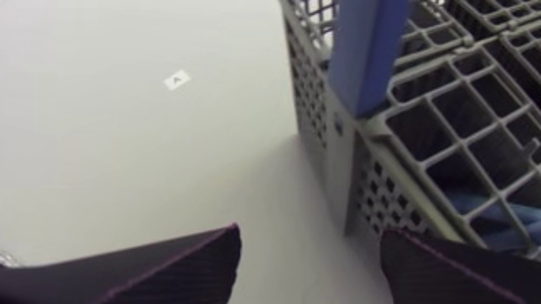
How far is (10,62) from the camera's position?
34.7cm

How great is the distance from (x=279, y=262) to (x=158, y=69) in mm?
187

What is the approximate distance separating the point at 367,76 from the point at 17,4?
53.1cm

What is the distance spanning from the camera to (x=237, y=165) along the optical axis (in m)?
0.25

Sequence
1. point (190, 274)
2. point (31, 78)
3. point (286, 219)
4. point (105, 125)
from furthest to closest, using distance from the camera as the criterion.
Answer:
point (31, 78), point (105, 125), point (286, 219), point (190, 274)

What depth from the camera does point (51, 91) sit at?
309 mm

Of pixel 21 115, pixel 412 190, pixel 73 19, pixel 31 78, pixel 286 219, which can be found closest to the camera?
pixel 412 190

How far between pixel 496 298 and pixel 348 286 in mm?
157

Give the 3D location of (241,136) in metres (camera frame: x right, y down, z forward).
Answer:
(-0.020, -0.010, 0.258)

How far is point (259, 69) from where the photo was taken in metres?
0.29

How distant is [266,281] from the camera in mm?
206

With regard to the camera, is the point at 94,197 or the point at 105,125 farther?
the point at 105,125

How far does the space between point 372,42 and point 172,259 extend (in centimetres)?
6.5

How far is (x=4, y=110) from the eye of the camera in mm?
309

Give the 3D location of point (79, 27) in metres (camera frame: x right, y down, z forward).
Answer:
(-0.206, -0.129, 0.355)

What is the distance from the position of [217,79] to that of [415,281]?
234 millimetres

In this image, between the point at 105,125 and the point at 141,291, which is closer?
the point at 141,291

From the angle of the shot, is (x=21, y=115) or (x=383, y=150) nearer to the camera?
(x=383, y=150)

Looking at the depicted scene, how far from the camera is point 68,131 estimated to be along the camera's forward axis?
281 millimetres

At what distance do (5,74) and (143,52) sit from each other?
7.08 inches

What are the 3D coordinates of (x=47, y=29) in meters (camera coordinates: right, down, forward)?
(-0.257, -0.135, 0.366)

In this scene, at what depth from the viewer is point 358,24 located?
0.277 feet

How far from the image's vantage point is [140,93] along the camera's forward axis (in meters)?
0.29
